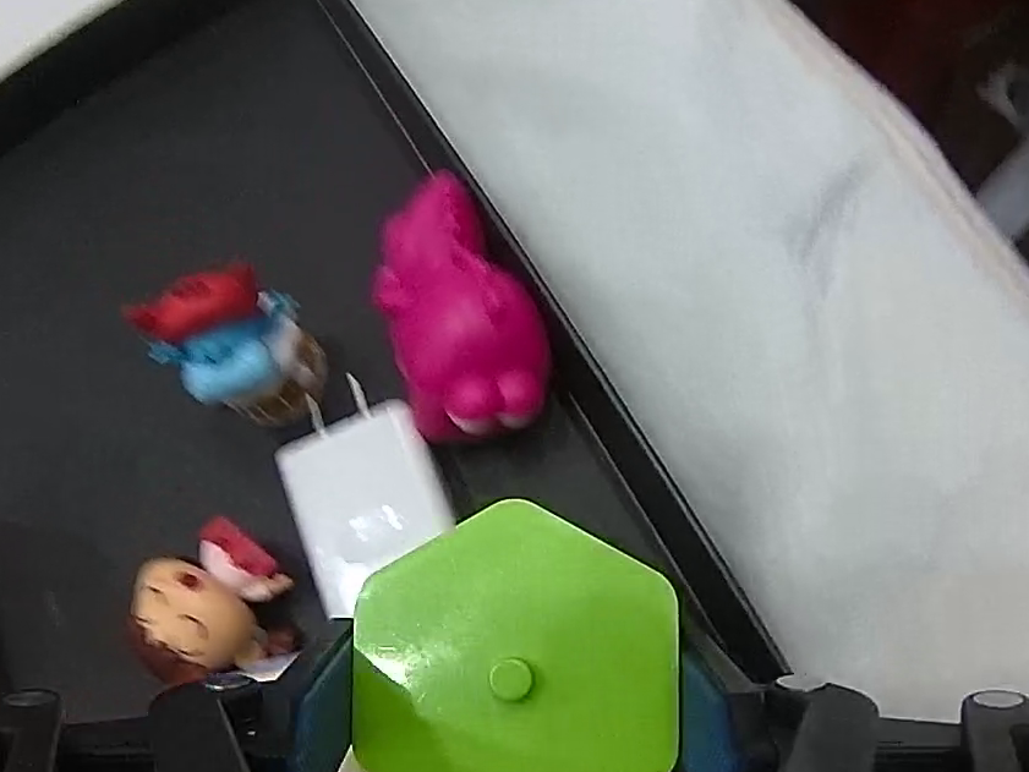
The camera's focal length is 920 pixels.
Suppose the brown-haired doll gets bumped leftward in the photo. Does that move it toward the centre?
No

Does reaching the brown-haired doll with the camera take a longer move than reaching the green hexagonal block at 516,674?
Yes

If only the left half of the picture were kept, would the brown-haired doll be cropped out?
No

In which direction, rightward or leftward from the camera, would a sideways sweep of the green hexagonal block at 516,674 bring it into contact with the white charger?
Leftward

